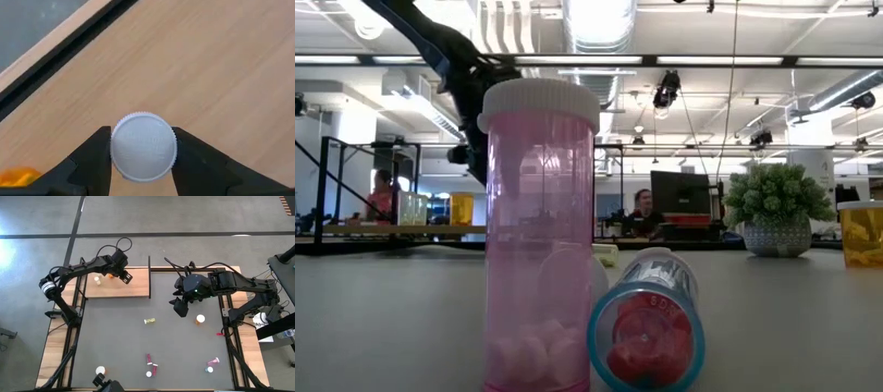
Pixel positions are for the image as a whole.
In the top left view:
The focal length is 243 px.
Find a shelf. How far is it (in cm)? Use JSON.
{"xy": [237, 70], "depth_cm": 16.2}
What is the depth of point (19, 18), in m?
1.139
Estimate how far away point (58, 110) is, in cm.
16.6
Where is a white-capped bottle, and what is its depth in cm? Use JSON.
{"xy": [144, 147], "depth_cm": 9.2}
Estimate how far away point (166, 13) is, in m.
0.170
